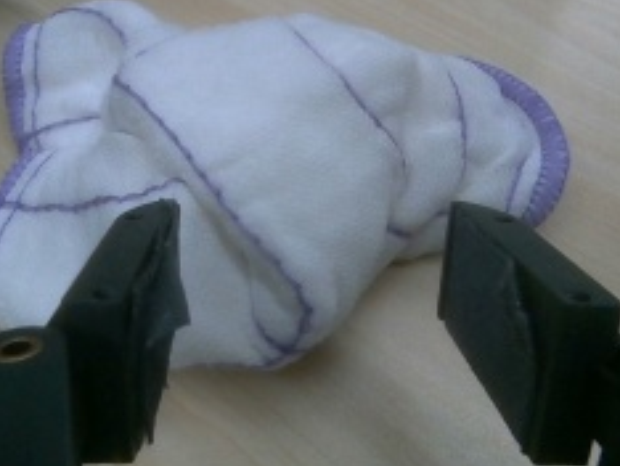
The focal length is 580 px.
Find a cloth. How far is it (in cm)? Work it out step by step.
Pixel: (311, 131)
Edge pixels: (227, 364), (306, 16)
Size in pixels = √((306 − 227)² + (364 − 16)²) = 357 px
Real size ≈ 8.5 cm
Distance from the camera = focal length × real size / size in pixels = 580 × 8.5 / 357 = 13.8 cm
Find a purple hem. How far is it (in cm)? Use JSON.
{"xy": [517, 91], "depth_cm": 16.2}
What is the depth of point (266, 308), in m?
0.125
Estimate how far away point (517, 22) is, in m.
0.199
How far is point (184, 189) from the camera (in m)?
0.126
